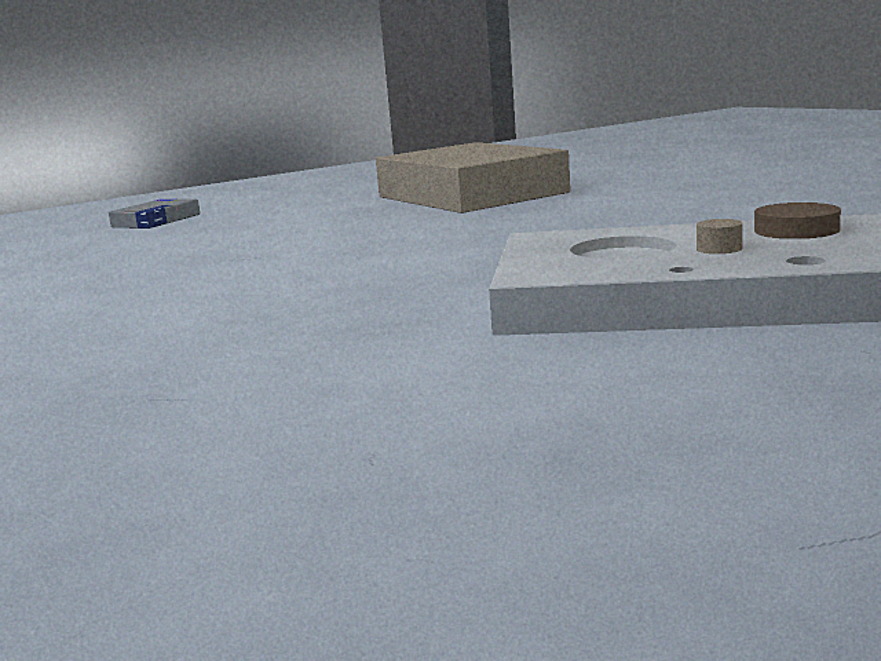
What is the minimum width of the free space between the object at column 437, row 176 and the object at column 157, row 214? Approx. 0.13 metres.
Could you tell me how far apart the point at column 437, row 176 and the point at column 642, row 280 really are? Approx. 0.30 metres.
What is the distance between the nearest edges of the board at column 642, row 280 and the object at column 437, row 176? Approx. 0.17 metres.
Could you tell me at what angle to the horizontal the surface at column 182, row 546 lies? Approx. 0°.
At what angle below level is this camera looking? Approx. 17°.
